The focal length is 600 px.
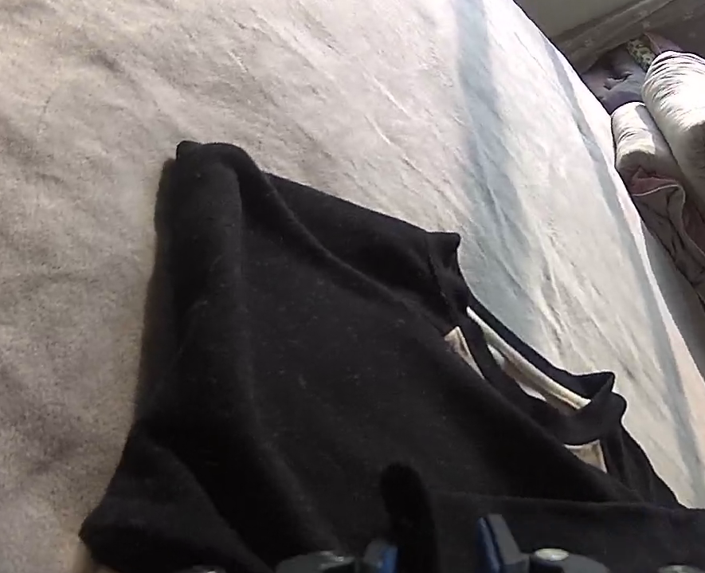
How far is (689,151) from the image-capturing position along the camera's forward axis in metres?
0.871

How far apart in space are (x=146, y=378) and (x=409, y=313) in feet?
0.365

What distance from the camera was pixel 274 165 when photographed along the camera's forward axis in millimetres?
241

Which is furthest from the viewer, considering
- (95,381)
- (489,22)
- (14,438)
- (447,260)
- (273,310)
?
(489,22)

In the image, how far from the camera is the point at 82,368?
13.6 centimetres

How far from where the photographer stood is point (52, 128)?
0.166 metres

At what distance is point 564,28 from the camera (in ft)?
7.202

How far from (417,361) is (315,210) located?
71 mm

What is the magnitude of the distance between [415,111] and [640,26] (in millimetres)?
2072

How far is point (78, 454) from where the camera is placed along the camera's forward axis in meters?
0.124

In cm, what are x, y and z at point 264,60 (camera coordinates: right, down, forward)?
(-4.6, -11.2, 27.8)

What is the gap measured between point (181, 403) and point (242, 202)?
0.086 meters

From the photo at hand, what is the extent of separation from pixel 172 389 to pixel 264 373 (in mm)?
34

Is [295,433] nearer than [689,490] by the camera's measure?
Yes

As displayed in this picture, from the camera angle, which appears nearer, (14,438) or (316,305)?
(14,438)

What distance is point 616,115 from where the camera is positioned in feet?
4.234

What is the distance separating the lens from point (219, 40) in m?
0.259

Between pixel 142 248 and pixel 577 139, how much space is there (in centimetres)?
78.7

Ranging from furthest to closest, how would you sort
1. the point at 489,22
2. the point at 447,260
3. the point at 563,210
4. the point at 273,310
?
the point at 489,22
the point at 563,210
the point at 447,260
the point at 273,310

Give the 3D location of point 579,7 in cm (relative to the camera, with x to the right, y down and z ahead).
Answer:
(86.7, -118.2, 212.8)

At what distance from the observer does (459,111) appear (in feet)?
1.487

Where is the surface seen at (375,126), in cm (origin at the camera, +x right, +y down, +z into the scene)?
(1.1, -9.2, 33.4)

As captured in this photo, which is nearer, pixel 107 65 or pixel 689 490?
pixel 107 65
